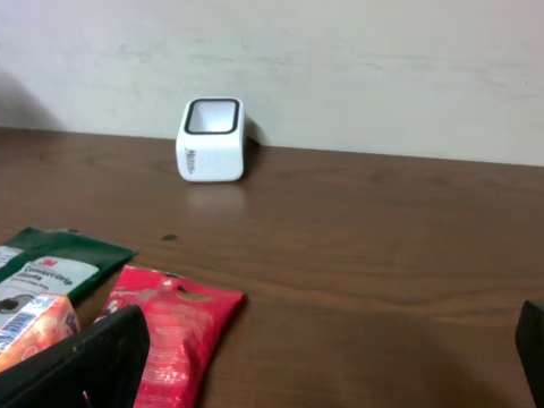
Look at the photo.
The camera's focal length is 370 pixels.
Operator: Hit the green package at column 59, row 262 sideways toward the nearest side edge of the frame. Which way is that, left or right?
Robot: left
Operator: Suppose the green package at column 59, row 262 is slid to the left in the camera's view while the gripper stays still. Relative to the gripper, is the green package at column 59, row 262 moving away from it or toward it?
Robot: away from it
